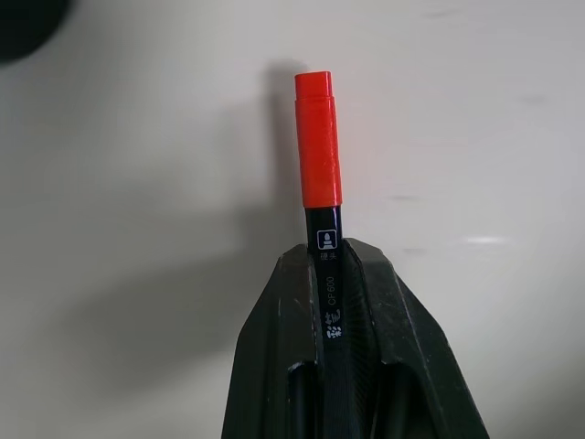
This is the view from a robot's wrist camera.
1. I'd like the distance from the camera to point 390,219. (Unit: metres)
Approx. 0.111 m.
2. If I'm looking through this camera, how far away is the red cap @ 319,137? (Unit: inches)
Approx. 3.6 in.
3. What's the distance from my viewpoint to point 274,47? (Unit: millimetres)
Approx. 102 mm.
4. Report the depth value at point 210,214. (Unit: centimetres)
Approx. 11.1 cm.
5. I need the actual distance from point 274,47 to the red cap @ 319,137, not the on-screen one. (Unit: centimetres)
Approx. 3.2 cm.
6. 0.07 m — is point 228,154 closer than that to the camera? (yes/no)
No.
